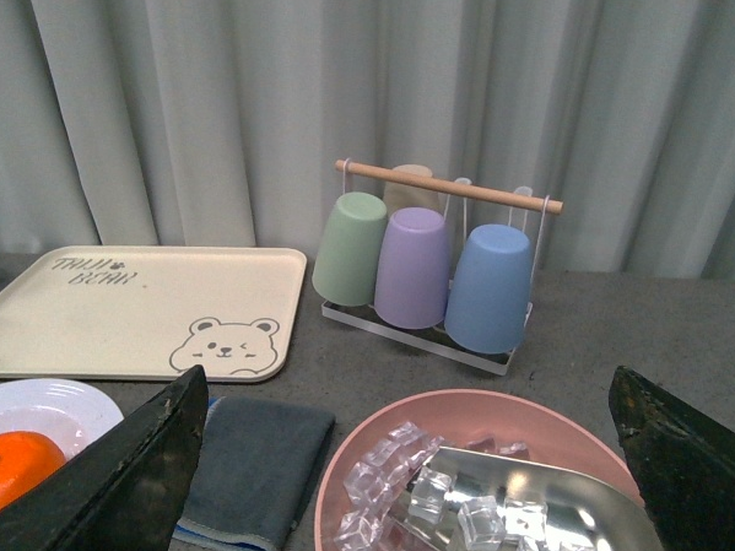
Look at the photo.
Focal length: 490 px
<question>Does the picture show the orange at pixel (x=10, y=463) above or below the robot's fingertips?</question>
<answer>The orange at pixel (x=10, y=463) appears below the robot's fingertips in the picture.</answer>
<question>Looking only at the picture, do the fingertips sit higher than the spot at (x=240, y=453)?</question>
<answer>Yes.</answer>
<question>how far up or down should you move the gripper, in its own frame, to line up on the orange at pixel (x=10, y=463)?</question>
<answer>The gripper should go 23.1 cm down.</answer>
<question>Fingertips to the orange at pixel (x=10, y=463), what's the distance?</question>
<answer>38.5 cm from the fingertips.</answer>
